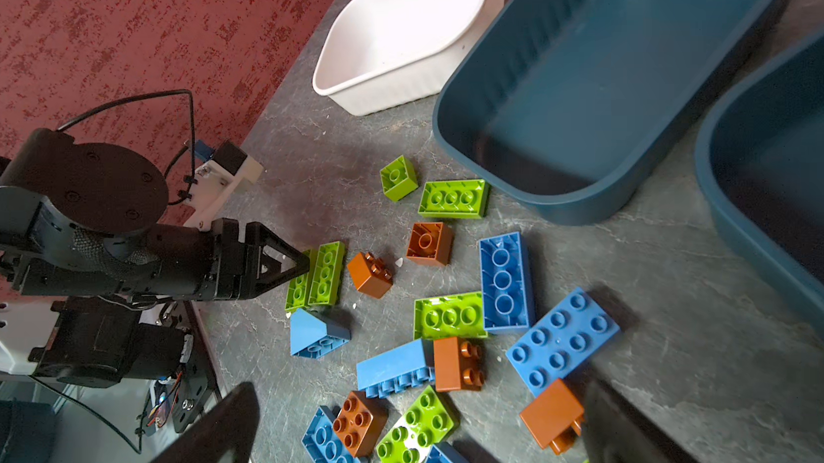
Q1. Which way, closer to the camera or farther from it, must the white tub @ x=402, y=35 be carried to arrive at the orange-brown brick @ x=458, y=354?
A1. closer

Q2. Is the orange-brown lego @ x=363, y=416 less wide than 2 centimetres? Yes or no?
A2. no

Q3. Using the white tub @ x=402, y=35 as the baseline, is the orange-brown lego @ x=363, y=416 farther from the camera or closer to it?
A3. closer

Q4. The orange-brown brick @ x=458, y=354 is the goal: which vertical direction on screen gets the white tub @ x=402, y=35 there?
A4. down

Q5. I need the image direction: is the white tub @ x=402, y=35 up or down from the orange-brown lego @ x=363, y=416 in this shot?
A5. up

